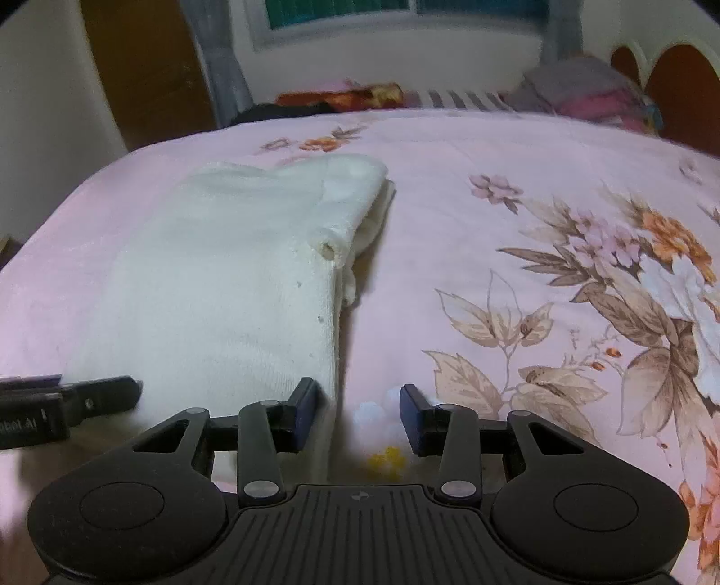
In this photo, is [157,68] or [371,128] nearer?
[371,128]

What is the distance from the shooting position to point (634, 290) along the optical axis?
16.3 centimetres

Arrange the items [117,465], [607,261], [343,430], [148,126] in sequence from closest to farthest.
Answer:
[117,465]
[343,430]
[607,261]
[148,126]

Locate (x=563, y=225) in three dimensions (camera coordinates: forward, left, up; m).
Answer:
(0.212, -0.154, 0.065)

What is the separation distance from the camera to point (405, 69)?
1.426m

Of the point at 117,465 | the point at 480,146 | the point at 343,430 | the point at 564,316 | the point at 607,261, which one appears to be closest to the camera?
the point at 117,465

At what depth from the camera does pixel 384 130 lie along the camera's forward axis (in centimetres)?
35.8

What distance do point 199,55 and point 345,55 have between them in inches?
33.25

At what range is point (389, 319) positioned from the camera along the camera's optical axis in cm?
17.6

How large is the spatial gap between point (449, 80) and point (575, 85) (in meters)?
0.712

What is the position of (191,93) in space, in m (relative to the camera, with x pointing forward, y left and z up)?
(1.505, 0.997, 1.300)

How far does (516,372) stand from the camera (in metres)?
0.144

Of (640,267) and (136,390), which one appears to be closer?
(136,390)

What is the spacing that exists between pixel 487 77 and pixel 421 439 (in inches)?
76.66

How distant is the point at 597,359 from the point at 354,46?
6.136 ft

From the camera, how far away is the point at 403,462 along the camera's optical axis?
12.8 centimetres

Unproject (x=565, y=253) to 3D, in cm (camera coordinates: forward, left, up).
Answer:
(19.2, -13.9, 3.9)

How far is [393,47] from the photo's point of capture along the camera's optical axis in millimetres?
1344

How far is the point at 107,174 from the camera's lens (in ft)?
1.470

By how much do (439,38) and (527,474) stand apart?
193.0 centimetres

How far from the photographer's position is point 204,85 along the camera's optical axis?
1.471 meters

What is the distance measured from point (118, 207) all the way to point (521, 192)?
45.7cm
